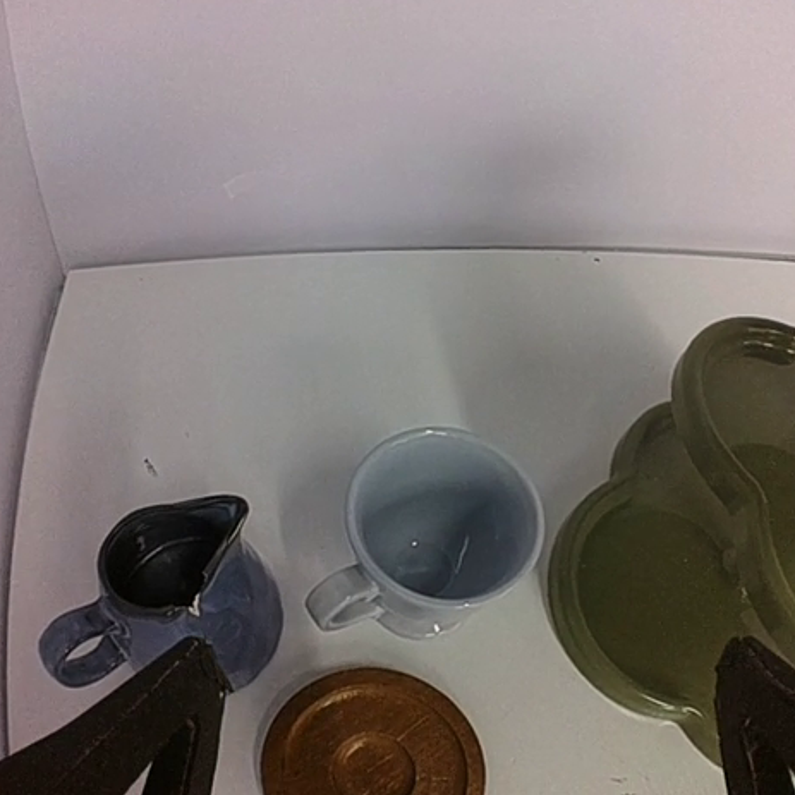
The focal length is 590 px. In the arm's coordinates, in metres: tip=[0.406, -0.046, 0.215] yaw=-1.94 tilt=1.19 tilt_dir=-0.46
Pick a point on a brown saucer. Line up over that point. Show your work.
Brown saucer: at (370, 732)
Where the gripper would land: (381, 761)
Offset right in the image: about -0.006 m
Offset up in the image: about 0.014 m
Image right, in the arm's axes = (cos(yaw), sin(yaw)) = (cos(-1.94), sin(-1.94)) = (-0.361, -0.933)
Image up, in the arm's axes = (-sin(yaw), cos(yaw)) = (0.933, -0.361)
Move = offset right * image right + offset up * image up = -0.006 * (-0.361, -0.933) + 0.014 * (0.933, -0.361) = (0.015, 0.001) m
Target = tip + move = (0.406, -0.046) + (0.015, 0.001) = (0.421, -0.045) m
Distance to move = sqrt(0.015^2 + 0.001^2) = 0.015 m
Already lined up (within 0.02 m)? 0.015 < 0.02, so yes
